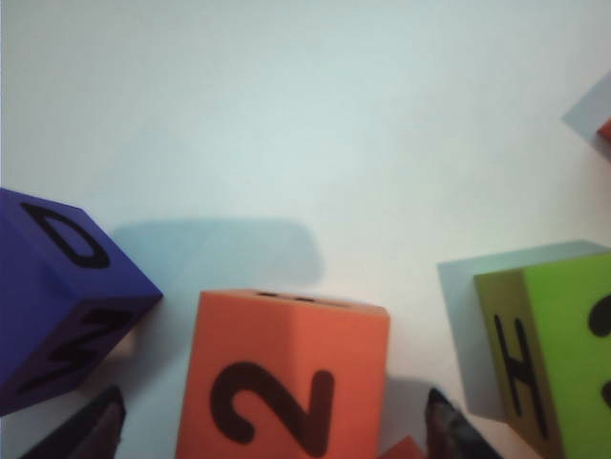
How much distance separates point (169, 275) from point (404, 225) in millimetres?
92

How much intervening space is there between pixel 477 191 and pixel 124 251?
0.137 m

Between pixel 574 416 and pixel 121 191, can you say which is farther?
pixel 121 191

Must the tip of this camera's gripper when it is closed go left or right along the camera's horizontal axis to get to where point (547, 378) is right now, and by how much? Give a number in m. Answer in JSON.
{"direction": "right", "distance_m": 0.064}

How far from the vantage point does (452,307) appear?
0.154 m

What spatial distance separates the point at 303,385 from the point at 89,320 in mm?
71

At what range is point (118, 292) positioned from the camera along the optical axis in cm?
14.1

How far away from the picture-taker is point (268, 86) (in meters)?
0.173

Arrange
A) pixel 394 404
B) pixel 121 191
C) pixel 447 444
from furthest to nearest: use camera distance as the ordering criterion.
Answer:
pixel 121 191 → pixel 394 404 → pixel 447 444

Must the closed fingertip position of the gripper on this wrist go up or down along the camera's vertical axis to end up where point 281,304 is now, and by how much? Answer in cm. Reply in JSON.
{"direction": "up", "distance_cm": 1.9}

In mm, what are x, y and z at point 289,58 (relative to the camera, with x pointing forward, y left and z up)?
(173, 10, 68)

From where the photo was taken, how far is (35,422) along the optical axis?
0.168 meters

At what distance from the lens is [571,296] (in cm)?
10.4

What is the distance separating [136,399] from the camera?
16.4 cm

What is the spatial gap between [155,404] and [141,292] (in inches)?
1.74

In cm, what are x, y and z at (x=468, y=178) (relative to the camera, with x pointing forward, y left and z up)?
(15.9, -5.6, 1.9)

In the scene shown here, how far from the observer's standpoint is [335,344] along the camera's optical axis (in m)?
0.108

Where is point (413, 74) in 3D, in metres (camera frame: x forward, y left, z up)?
(0.166, -0.038, 0.060)

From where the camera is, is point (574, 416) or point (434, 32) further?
point (434, 32)

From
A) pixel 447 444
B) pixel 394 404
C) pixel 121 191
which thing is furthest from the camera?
pixel 121 191

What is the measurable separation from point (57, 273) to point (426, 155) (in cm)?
12.7

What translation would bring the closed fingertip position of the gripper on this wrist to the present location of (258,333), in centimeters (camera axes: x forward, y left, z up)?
(1.6, 0.5, 1.2)

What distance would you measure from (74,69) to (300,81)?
97 millimetres

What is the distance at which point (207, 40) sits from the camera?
0.178 m

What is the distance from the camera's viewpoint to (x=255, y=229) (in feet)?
0.546

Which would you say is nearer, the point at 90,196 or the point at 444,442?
the point at 444,442

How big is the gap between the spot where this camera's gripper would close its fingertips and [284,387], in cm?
1.4
